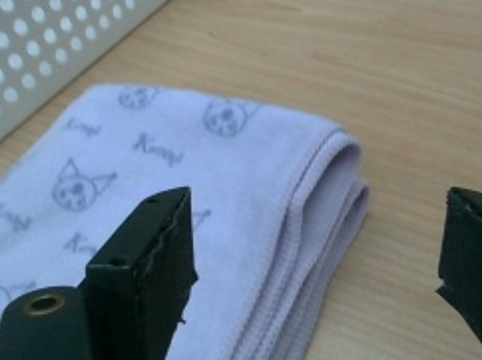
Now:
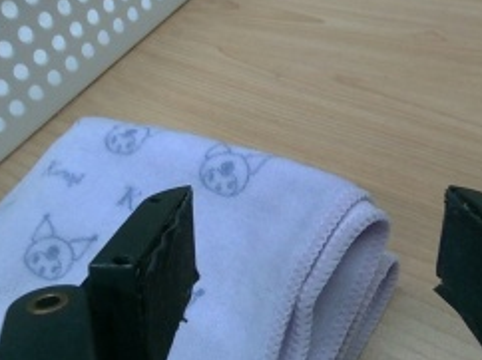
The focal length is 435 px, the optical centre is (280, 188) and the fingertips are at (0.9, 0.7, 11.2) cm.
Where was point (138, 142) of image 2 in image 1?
[149, 98]
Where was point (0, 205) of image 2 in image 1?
[26, 156]
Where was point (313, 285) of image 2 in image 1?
[302, 192]
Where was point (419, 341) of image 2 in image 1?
[387, 251]
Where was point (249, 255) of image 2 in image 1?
[248, 180]
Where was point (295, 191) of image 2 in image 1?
[285, 128]
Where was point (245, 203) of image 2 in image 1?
[243, 141]
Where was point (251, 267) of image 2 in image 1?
[250, 188]
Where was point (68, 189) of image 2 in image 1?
[88, 139]
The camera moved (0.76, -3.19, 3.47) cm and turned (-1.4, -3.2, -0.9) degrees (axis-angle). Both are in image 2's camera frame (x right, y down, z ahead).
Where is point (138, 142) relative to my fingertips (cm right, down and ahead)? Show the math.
Same point in image 1: (149, 98)
Lens distortion: small
With the camera's turn undone = (149, 98) rotated by (1.4, 3.2, 0.9) degrees = (176, 86)
Shift in y = 86 - 142 = -56 px
Pixels from centre = 86 - 188 = -102 px
Depth = (focal length * move down - pixels from centre * move ahead) / shift = (435 * (-3.19) - (-102) * 3.47) / (-56) = (-1387.65 - (-353.94)) / (-56) = -1033.71 / (-56) = 18.5 cm
Right of the camera = (x - centre x) * depth / focal length = (138 - 280) * 18.5 / 435 = -6.0 cm
Down from the camera = (y - centre y) * depth / focal length = (142 - 188) * 18.5 / 435 = -2.0 cm
Offset = (right, down, depth) - fingertips = (-6.0, -2.0, 18.5) - (0.9, 0.7, 11.2) = (-6.9, -2.7, 7.3) cm
Would the fingertips close on that exact spot? no
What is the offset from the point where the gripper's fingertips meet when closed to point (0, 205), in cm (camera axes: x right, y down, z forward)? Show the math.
Same point in image 1: (26, 156)
Lens distortion: small
With the camera's turn undone = (26, 156) rotated by (1.4, 3.2, 0.9) degrees = (58, 143)
Shift in y = 143 - 205 = -62 px
Pixels from centre = 143 - 188 = -45 px
Depth = (focal length * move down - pixels from centre * move ahead) / shift = (435 * (-3.19) - (-45) * 3.47) / (-62) = (-1387.65 - (-156.15)) / (-62) = -1231.5 / (-62) = 19.9 cm
Right of the camera = (x - centre x) * depth / focal length = (0 - 280) * 19.9 / 435 = -12.8 cm
Down from the camera = (y - centre y) * depth / focal length = (205 - 188) * 19.9 / 435 = 0.8 cm
Offset = (right, down, depth) - fingertips = (-12.8, 0.8, 19.9) - (0.9, 0.7, 11.2) = (-13.7, 0.1, 8.7) cm
Would the fingertips close on that exact spot? no
